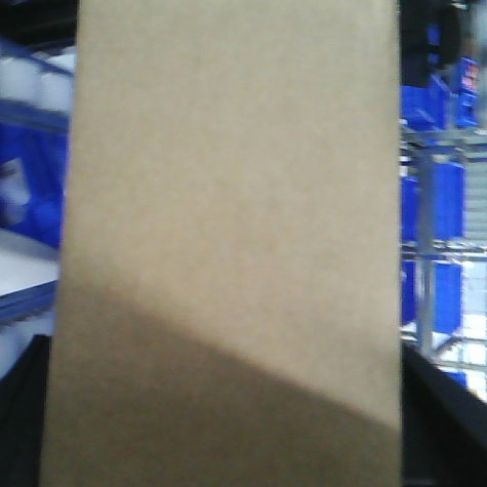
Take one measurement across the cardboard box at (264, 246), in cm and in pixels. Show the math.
True size ≈ 5.6 cm
Endpoints: (63, 246), (399, 246)
Apparent size = 399 - 63 = 336 px
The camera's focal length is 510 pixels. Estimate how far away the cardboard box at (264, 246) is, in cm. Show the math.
Depth = focal length · true size / apparent size = 510 · 5.6 / 336 = 8.5 cm
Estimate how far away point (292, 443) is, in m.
0.08
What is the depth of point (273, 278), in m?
0.08
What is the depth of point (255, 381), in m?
0.08
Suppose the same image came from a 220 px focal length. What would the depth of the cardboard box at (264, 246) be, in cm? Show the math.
Depth = focal length · true size / apparent size = 220 · 5.6 / 336 = 3.7 cm
